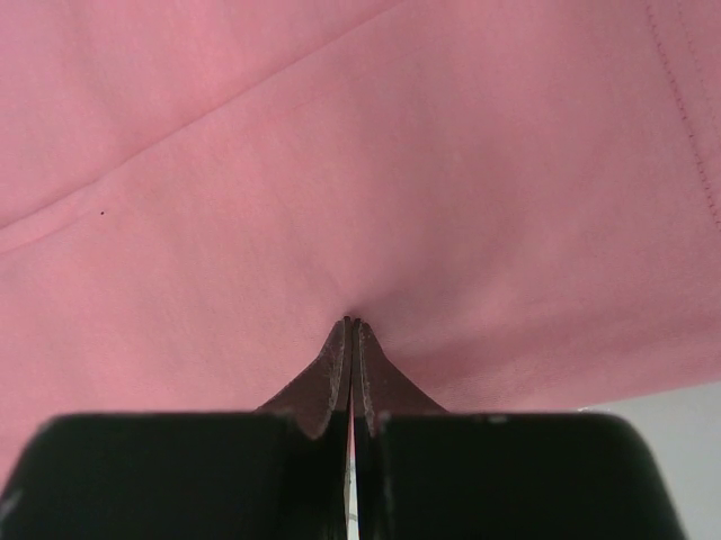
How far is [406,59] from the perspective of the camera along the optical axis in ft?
0.436

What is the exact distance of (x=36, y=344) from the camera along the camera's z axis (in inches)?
7.21

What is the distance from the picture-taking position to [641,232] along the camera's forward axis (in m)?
0.129

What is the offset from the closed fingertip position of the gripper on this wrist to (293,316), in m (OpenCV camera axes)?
(-0.021, -0.005, 0.008)

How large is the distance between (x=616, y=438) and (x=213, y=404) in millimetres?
162

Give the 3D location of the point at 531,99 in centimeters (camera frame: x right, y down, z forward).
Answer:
(5.1, -5.0, 12.8)

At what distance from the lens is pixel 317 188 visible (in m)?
0.146

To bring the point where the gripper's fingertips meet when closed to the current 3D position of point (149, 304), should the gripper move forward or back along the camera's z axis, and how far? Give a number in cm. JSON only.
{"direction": "forward", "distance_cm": 1.9}

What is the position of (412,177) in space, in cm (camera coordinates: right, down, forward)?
(1.7, -3.0, 13.9)

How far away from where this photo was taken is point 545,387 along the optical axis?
143 mm

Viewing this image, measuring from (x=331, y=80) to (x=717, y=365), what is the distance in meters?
0.147

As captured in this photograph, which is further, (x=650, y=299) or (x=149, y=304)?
(x=149, y=304)

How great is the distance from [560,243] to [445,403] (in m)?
0.065

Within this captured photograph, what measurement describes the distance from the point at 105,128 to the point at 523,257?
0.152 metres

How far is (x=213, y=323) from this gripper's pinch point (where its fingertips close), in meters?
0.054

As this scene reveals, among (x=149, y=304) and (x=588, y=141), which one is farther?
(x=149, y=304)

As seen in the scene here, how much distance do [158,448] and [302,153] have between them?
0.406 ft

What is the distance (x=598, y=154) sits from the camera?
127mm

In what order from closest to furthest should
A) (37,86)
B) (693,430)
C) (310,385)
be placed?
(310,385)
(693,430)
(37,86)

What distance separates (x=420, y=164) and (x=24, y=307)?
0.171 metres

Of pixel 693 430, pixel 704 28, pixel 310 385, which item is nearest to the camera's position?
pixel 310 385

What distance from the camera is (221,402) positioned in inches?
6.69

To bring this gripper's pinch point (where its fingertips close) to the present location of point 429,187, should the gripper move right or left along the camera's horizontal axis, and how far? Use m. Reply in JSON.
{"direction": "right", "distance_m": 0.024}

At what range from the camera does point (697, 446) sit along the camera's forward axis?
13.7cm

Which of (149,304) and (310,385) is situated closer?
(310,385)

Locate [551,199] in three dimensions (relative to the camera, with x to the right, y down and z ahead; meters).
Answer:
(0.058, -0.022, 0.132)

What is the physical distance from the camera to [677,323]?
0.132 m
